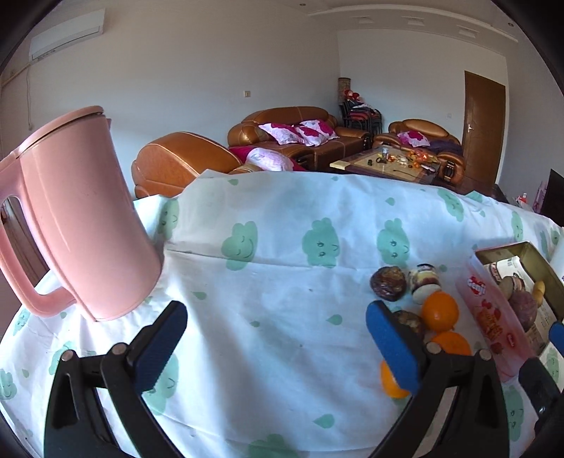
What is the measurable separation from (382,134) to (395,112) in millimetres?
899

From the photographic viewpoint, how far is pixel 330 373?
0.453ft

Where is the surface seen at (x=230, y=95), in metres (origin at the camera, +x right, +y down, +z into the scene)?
(-0.550, -1.759, 2.131)

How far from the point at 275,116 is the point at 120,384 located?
2.882m

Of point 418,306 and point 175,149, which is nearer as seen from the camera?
point 418,306

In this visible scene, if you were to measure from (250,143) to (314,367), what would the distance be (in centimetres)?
236.9

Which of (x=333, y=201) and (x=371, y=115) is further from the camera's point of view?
(x=371, y=115)

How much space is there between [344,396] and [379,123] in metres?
4.460

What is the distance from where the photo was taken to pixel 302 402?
12.1 cm

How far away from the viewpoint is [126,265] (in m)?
0.188

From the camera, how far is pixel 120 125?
4.618 feet

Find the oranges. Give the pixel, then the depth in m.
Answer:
[439,311], 0.140 m

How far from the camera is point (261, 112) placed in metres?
2.356

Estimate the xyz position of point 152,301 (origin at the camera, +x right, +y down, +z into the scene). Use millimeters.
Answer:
(-135, 67, 202)

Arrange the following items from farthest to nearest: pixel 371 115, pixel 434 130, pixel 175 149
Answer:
1. pixel 371 115
2. pixel 434 130
3. pixel 175 149

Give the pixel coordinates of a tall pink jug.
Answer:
(81, 217)

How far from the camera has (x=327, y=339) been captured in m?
0.164

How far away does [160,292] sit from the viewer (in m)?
0.212

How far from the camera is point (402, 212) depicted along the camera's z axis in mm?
242
